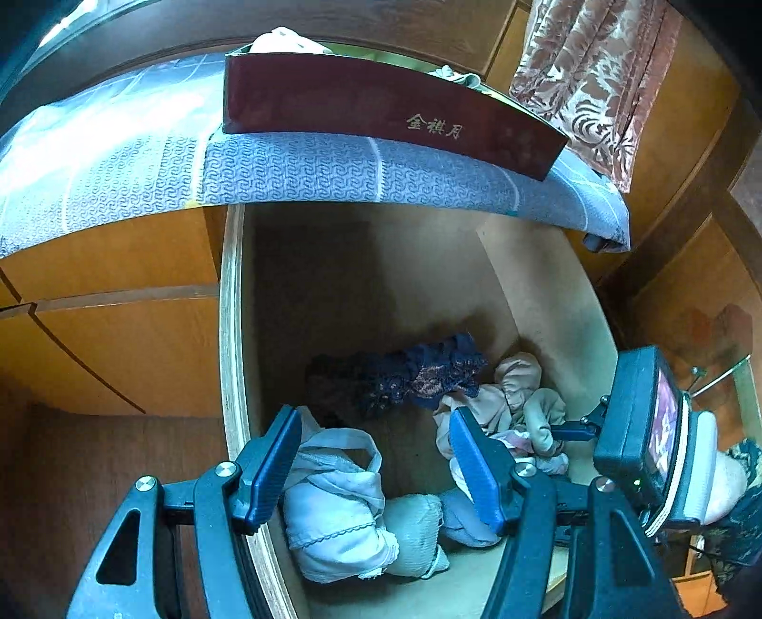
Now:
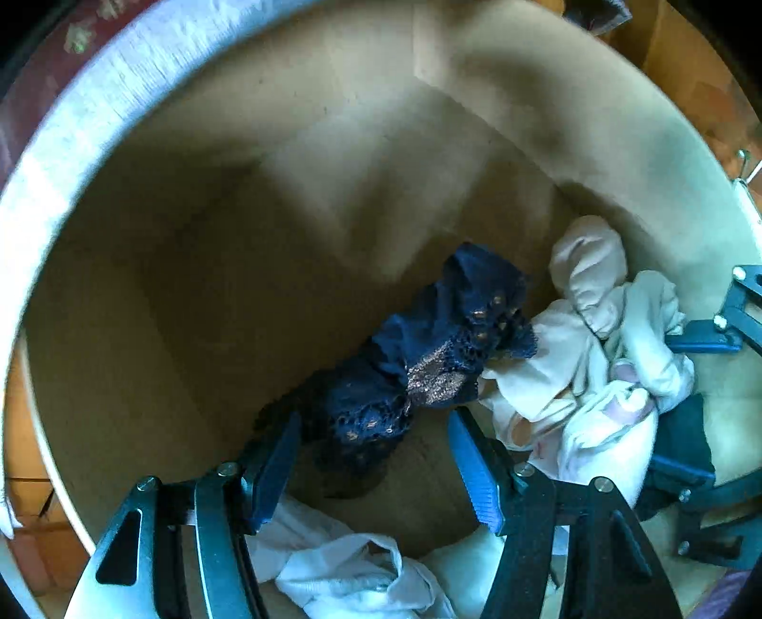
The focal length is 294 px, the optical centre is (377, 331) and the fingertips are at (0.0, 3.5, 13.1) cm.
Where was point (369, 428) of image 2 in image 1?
[391, 387]
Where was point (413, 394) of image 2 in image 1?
[415, 383]
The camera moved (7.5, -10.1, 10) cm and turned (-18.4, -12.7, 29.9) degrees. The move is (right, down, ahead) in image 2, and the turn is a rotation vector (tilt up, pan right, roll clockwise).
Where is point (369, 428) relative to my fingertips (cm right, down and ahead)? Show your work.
In image 1: (391, 387)
Lens distortion: small
Without the rotation = (391, 387) rotated by (18.4, 12.7, -29.9) degrees = (458, 263)
Parallax in y = 263 − 428 = -165 px
Pixels from centre = 263 − 331 = -68 px
Depth = (focal length × move down − pixels from centre × move ahead) ÷ parallax = (294 × (-10.1) − (-68) × 10) ÷ (-165) = (-2969.4 − (-680)) ÷ (-165) = -2289.4 ÷ (-165) = 13.9 cm
Right of the camera ≈ -0.4 cm
Down from the camera ≈ 4.8 cm
From the fingertips = (right, down, depth) − fingertips = (-0.4, 4.8, 13.9) − (0.0, 3.5, 13.1) = (-0.4, 1.3, 0.8) cm
Would closing now pinch that exact spot? maybe
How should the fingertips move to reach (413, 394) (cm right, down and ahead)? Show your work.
In image 1: (415, 383)
Lens distortion: small
Without the rotation = (415, 383) rotated by (18.4, 12.7, -29.9) degrees = (480, 246)
Parallax in y = 246 − 394 = -148 px
Pixels from centre = 246 − 331 = -85 px
Depth = (focal length × move down − pixels from centre × move ahead) ÷ parallax = (294 × (-10.1) − (-85) × 10) ÷ (-148) = (-2969.4 − (-850)) ÷ (-148) = -2119.4 ÷ (-148) = 14.3 cm
Right of the camera = (x − centre x) × depth ÷ focal length = (413 − 377) × 14.3 ÷ 294 = 1.8 cm
Down from the camera = (y − centre y) × depth ÷ focal length = (394 − 331) × 14.3 ÷ 294 = 3.1 cm
From the fingertips = (right, down, depth) − fingertips = (1.8, 3.1, 14.3) − (0.0, 3.5, 13.1) = (1.8, -0.4, 1.2) cm
Would closing now pinch that exact spot? maybe
